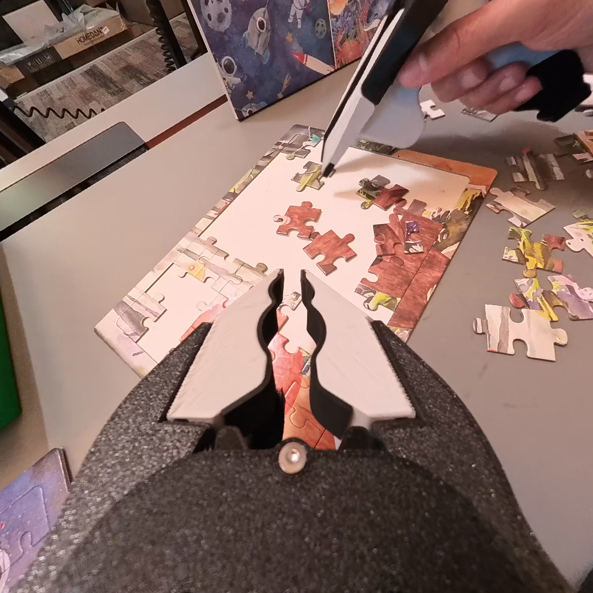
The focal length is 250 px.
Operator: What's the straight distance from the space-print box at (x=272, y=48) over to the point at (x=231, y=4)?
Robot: roughly 5.3 cm
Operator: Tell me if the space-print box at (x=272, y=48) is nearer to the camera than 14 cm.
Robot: no
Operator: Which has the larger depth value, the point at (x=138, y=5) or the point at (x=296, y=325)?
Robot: the point at (x=138, y=5)
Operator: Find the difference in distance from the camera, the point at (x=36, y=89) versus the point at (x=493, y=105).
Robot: roughly 228.9 cm
